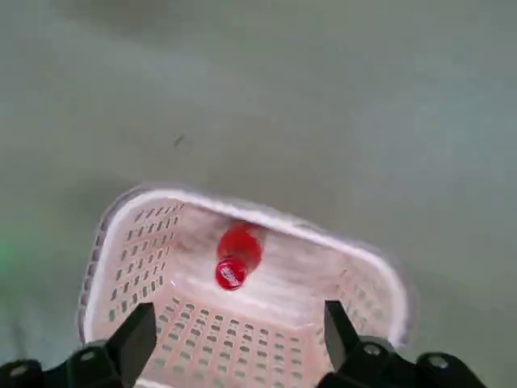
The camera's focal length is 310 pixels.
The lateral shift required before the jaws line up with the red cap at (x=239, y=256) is 15 millimeters to the left.
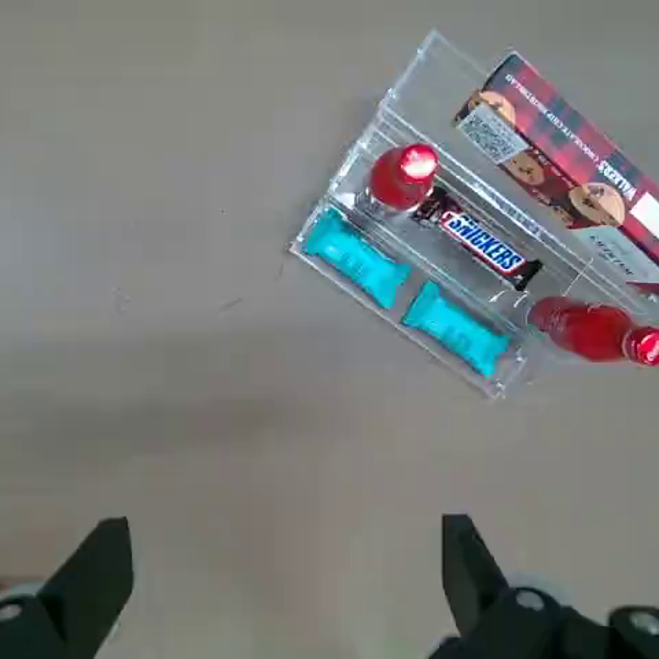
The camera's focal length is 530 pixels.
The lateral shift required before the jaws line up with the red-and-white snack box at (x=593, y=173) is 212 millimeters to the right.
